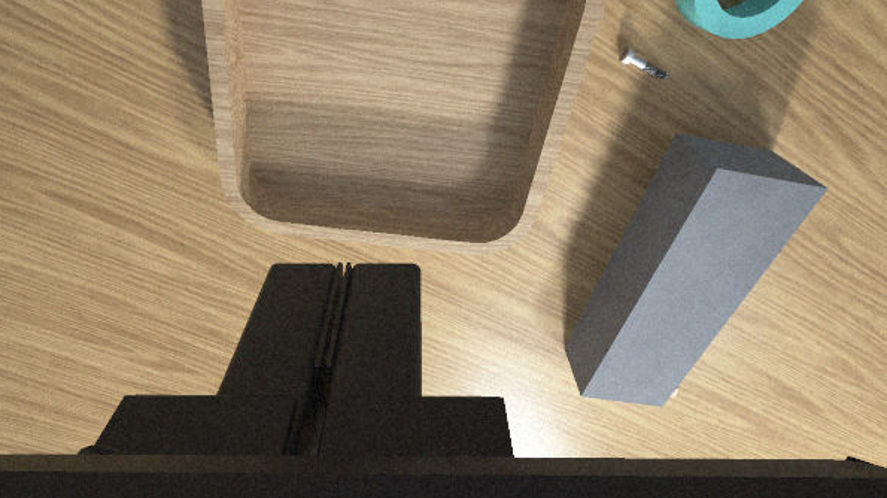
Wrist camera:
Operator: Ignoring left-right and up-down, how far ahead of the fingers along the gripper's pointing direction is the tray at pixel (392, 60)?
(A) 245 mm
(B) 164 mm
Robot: B
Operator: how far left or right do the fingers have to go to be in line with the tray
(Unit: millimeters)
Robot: right 2 mm
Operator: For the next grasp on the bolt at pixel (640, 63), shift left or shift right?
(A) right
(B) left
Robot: A
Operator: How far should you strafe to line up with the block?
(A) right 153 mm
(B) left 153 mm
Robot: A
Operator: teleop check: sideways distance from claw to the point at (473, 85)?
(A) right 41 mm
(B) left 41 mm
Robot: A
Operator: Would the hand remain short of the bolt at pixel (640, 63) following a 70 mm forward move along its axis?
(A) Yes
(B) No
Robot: A
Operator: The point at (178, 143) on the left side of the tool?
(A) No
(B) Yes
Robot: B
